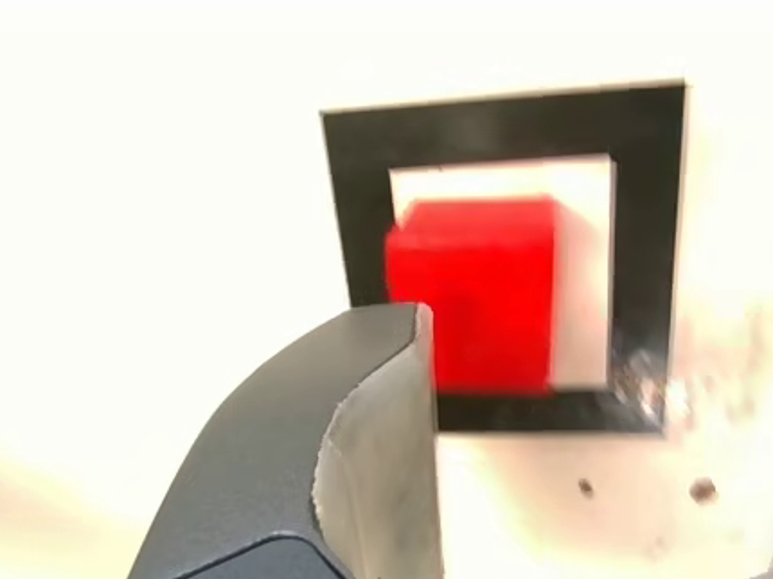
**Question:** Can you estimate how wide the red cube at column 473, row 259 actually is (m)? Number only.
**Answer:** 0.039

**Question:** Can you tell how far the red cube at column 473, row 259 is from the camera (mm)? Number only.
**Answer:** 165

